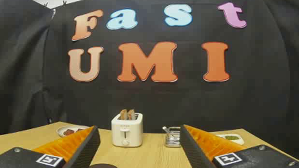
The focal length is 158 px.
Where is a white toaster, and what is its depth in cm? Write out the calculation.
Pixel: (126, 130)
Edge pixels: (111, 130), (143, 129)
Apparent size = √((143 - 111)² + (130 - 129)²) = 32 px
True size ≈ 13.5 cm
Distance = focal length × true size / apparent size = 158 × 13.5 / 32 = 66.7 cm
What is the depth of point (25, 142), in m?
0.553
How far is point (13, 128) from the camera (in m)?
0.775
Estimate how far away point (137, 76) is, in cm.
95.0
